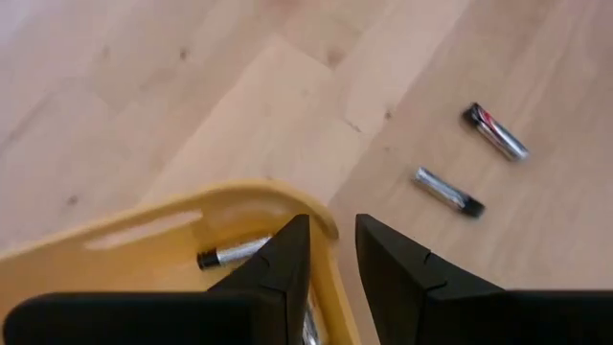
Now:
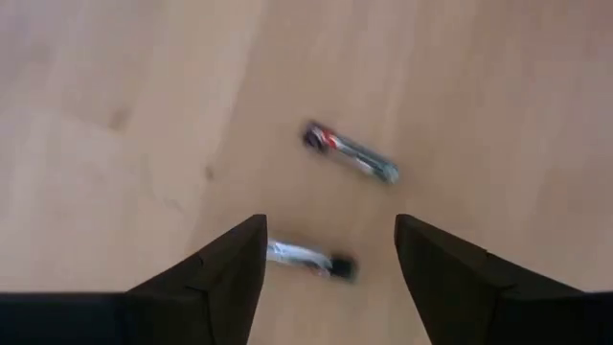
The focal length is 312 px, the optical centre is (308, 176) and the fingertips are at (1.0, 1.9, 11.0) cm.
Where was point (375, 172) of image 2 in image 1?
[510, 149]
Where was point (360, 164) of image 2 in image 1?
[500, 141]
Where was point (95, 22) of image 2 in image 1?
out of view
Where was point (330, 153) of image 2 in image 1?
[480, 129]
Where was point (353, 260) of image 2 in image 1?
[482, 204]
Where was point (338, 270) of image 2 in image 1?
[468, 208]
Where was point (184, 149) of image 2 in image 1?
[375, 93]
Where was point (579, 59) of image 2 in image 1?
out of view
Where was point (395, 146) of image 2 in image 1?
[526, 138]
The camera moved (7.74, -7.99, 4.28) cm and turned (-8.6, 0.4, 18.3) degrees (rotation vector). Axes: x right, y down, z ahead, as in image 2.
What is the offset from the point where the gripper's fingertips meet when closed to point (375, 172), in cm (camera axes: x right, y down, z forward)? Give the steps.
In image 1: (510, 149)
Lens distortion: small
With the camera's turn undone = (510, 149) rotated by (8.6, -0.4, -18.3) degrees = (488, 37)
Disparity in y = 37 - 172 = -135 px
Pixels from centre = 37 - 176 = -139 px
Depth = (focal length · move down - pixels from centre · move ahead) / disparity = (312 · (-7.99) - (-139) · 4.28) / (-135) = (-2492.88 - (-594.92)) / (-135) = -1897.96 / (-135) = 14.1 cm
Right of the camera = (x - centre x) · depth / focal length = (375 - 308) · 14.1 / 312 = 3.0 cm
Down from the camera = (y - centre y) · depth / focal length = (172 - 176) · 14.1 / 312 = -0.2 cm
Offset = (right, down, depth) - fingertips = (3.0, -0.2, 14.1) - (1.0, 1.9, 11.0) = (2.0, -2.1, 3.1) cm
If I closed now, would that point be between the fingertips? no
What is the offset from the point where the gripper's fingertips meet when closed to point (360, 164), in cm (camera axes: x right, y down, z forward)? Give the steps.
In image 1: (500, 141)
Lens distortion: small
With the camera's turn undone = (500, 141) rotated by (8.6, -0.4, -18.3) degrees = (476, 32)
Disparity in y = 32 - 164 = -132 px
Pixels from centre = 32 - 176 = -144 px
Depth = (focal length · move down - pixels from centre · move ahead) / disparity = (312 · (-7.99) - (-144) · 4.28) / (-132) = (-2492.88 - (-616.32)) / (-132) = -1876.56 / (-132) = 14.2 cm
Right of the camera = (x - centre x) · depth / focal length = (360 - 308) · 14.2 / 312 = 2.4 cm
Down from the camera = (y - centre y) · depth / focal length = (164 - 176) · 14.2 / 312 = -0.5 cm
Offset = (right, down, depth) - fingertips = (2.4, -0.5, 14.2) - (1.0, 1.9, 11.0) = (1.4, -2.4, 3.2) cm
If I closed now, would that point be between the fingertips? no
